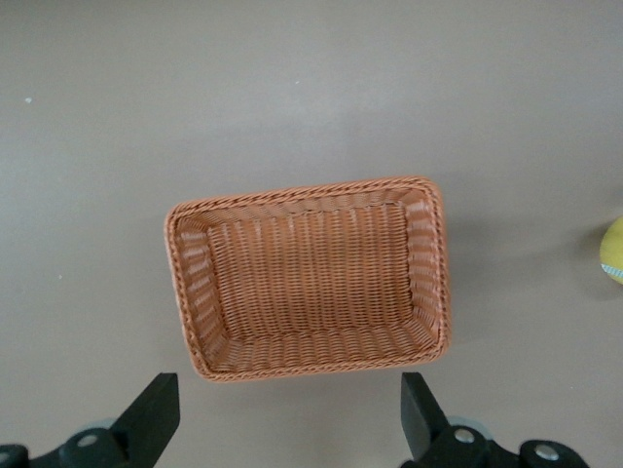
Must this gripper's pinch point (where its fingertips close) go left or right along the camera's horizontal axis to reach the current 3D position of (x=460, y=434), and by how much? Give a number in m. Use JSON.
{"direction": "right", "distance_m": 0.051}

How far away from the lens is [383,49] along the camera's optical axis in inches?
18.90

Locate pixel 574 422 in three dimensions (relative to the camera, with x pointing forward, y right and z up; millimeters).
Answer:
(564, 392, -278)

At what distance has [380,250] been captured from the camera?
522 millimetres

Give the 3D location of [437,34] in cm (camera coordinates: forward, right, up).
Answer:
(47.6, 15.6, 25.8)

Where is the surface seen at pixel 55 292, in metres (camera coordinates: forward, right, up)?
(0.544, -0.376, -0.078)

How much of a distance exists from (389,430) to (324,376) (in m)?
0.13

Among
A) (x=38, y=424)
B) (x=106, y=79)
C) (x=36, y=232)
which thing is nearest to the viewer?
(x=106, y=79)

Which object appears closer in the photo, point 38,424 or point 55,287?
point 55,287

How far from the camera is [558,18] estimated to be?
1.542 feet

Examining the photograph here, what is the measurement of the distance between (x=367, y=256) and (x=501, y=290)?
7.79 inches

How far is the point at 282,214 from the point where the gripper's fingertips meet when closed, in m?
0.36

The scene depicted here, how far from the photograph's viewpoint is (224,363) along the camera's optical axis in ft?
1.69

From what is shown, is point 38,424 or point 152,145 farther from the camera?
point 38,424

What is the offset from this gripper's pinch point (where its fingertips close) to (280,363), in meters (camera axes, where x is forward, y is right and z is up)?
(0.343, -0.035, -0.106)

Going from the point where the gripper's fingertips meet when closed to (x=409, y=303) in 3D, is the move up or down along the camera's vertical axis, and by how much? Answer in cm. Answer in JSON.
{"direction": "down", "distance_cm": 3.0}

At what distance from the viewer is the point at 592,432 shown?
0.57 m

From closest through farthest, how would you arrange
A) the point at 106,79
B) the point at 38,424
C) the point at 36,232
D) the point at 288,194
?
the point at 288,194 < the point at 106,79 < the point at 36,232 < the point at 38,424

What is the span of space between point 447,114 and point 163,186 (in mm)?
393

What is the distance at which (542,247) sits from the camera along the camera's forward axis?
520 mm

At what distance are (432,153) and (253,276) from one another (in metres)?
0.30

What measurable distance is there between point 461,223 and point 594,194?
182 mm

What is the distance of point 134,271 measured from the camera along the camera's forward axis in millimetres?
537

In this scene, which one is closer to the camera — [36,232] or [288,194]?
[288,194]

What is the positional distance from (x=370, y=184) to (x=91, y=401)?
0.53 m

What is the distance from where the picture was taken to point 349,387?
22.10 inches

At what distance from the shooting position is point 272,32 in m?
0.48
